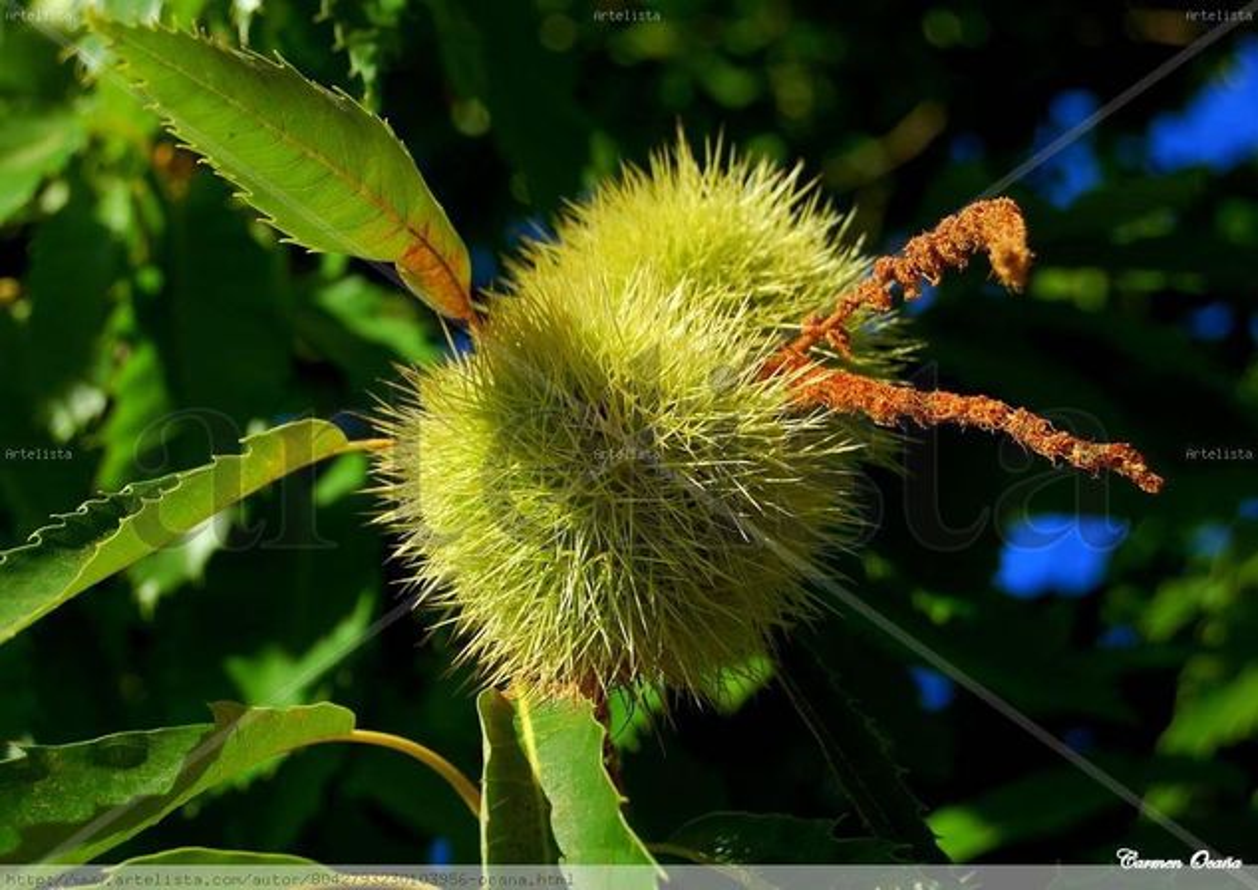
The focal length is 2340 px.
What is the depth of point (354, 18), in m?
0.403
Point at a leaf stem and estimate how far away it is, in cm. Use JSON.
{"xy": [422, 757], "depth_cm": 35.1}
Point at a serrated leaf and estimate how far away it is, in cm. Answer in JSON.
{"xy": [301, 157], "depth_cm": 31.0}
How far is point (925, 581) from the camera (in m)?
0.438
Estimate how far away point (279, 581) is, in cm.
45.0
